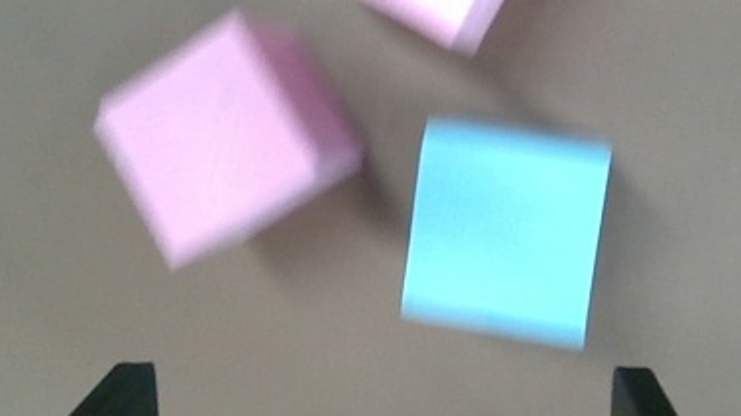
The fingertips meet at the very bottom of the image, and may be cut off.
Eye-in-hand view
- offset from gripper axis to the pink block near x=222, y=136: 6 centimetres to the left / 5 centimetres up
- the blue block near x=504, y=227 offset left or right of the fingertips: 3 centimetres to the right
- the blue block near x=504, y=227 depth along approach from the jaw tips: 8 centimetres
